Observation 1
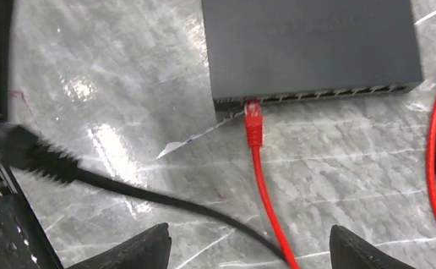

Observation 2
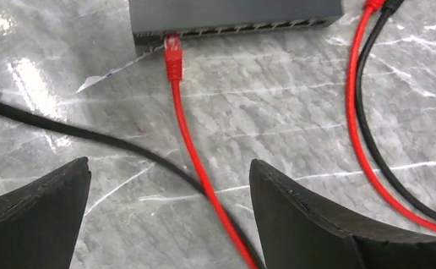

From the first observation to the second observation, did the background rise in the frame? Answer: Yes
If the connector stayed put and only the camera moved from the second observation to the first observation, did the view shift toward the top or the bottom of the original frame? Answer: The top
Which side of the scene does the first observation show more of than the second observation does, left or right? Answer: Left
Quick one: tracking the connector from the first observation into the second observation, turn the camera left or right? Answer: Left
